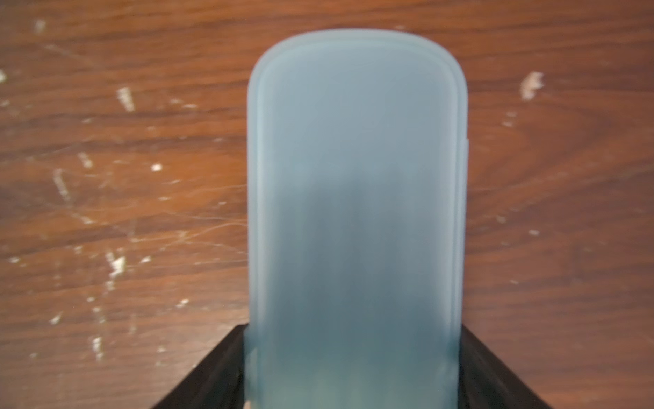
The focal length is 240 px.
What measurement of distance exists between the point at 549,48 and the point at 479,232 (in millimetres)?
73

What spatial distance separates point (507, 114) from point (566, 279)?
0.217ft

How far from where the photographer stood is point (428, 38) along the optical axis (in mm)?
93

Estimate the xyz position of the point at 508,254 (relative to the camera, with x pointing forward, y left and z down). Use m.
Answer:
(0.091, -0.073, 0.019)

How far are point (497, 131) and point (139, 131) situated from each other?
5.94 inches

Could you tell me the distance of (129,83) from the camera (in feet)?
0.35

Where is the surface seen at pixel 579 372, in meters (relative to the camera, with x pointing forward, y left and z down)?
(0.088, -0.102, 0.063)

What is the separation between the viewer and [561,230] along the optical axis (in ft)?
0.29

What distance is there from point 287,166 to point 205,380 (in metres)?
0.07

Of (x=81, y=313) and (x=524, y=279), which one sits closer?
(x=524, y=279)

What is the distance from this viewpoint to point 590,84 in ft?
0.28

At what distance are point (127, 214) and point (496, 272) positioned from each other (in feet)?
0.52

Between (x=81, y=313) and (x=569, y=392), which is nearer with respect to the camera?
(x=569, y=392)

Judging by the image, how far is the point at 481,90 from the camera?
9.1cm

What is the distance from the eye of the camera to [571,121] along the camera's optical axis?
0.286 ft

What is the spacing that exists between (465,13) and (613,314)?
0.418ft

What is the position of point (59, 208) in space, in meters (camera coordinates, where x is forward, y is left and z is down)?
(0.112, 0.119, 0.002)

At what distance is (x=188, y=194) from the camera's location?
0.10 meters

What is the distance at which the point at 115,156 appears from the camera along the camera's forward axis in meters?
0.11

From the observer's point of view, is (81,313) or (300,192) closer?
(300,192)

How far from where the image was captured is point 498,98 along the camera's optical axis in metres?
0.09
